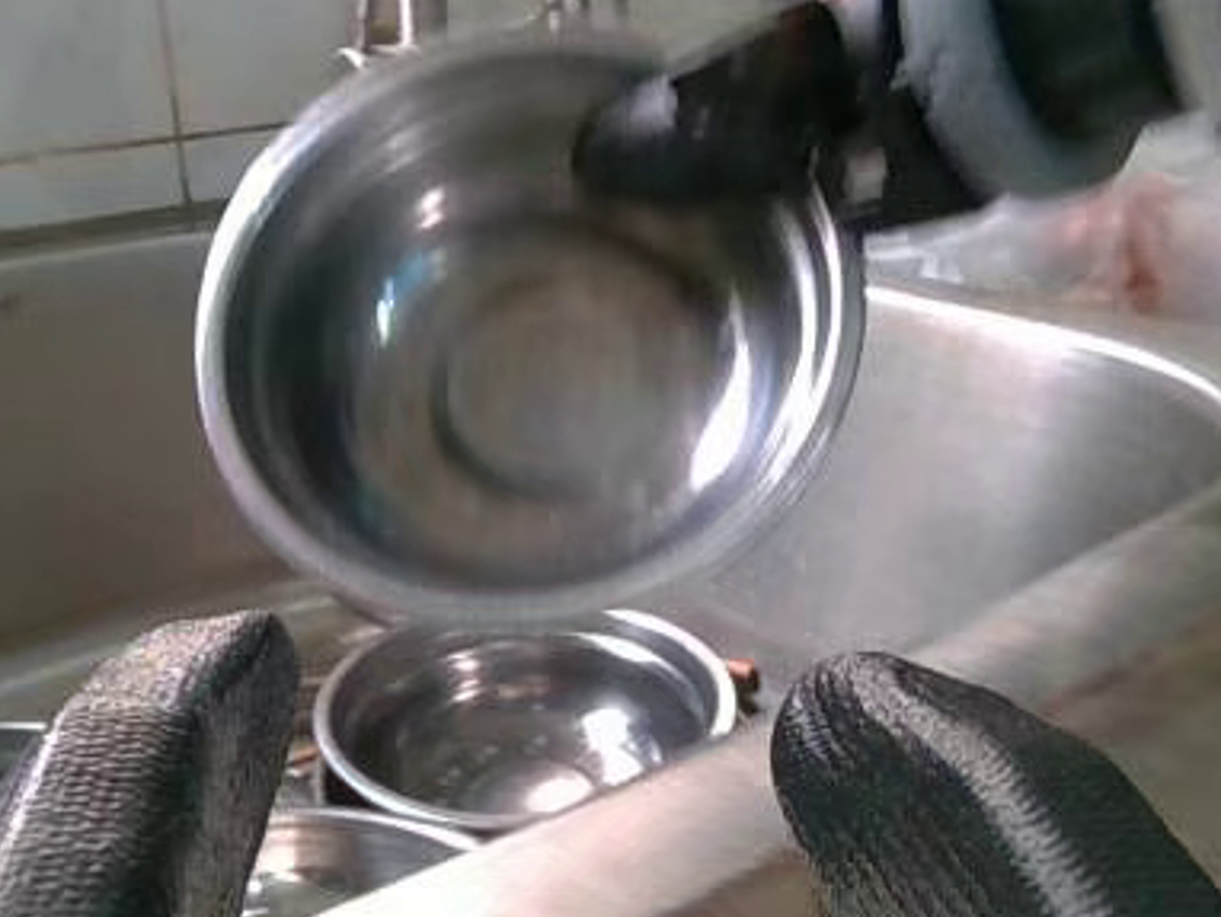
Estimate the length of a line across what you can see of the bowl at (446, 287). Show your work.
Physical span: about 12.8 cm
Edges: (276, 143), (746, 542)
Apparent span = sqrt((746 - 276)^2 + (542 - 143)^2) = 617 px
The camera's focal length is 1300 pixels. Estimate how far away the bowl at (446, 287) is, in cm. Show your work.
Distance = focal length * physical span / apparent span = 1300 * 12.8 / 617 = 27.0 cm
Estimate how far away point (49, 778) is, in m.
0.072
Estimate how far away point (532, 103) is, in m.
0.277
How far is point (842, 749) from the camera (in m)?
0.093
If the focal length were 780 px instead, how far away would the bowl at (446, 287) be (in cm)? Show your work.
Distance = focal length * physical span / apparent span = 780 * 12.8 / 617 = 16.2 cm
